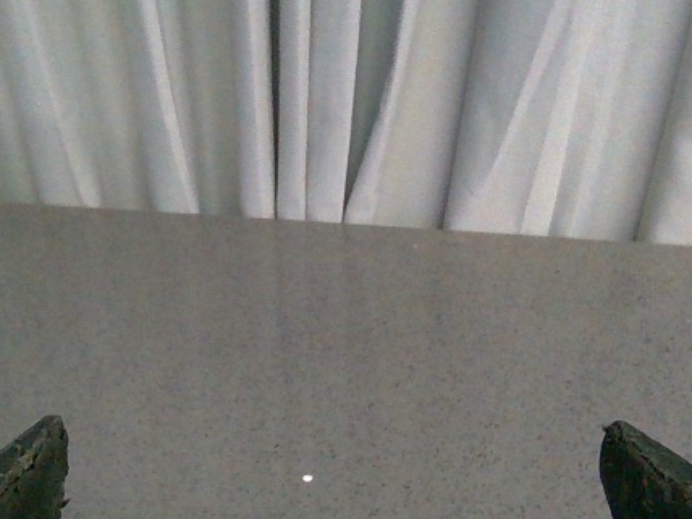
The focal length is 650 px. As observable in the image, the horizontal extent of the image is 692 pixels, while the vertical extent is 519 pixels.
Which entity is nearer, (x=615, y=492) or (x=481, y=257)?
(x=615, y=492)

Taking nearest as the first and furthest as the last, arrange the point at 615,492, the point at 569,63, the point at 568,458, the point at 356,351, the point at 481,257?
the point at 615,492
the point at 568,458
the point at 356,351
the point at 569,63
the point at 481,257

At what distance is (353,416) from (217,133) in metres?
0.35

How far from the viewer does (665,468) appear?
3.45 inches

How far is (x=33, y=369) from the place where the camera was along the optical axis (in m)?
0.46

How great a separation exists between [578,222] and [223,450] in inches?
16.58

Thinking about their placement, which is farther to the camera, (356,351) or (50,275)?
(50,275)

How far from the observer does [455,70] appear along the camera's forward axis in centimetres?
58.2

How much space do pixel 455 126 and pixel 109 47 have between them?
34.7 centimetres

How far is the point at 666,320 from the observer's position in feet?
1.72

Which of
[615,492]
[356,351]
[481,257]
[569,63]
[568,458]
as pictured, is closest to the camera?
[615,492]

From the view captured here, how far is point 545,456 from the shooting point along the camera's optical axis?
39.6 centimetres

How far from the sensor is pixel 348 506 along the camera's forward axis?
35.7 centimetres

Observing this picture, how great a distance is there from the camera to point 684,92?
0.57 metres

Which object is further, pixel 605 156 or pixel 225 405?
pixel 605 156

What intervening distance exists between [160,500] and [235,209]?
38.9 cm

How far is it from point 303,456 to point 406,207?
0.34m

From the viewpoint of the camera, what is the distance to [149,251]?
621mm

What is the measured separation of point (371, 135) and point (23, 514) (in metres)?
0.56

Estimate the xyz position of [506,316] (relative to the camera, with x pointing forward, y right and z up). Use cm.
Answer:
(52.9, 12.7, -4.6)

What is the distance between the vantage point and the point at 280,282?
572 mm

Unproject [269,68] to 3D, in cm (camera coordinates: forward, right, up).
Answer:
(58.9, -7.1, 17.3)

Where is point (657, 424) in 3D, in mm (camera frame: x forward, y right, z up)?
(423, 197, -106)
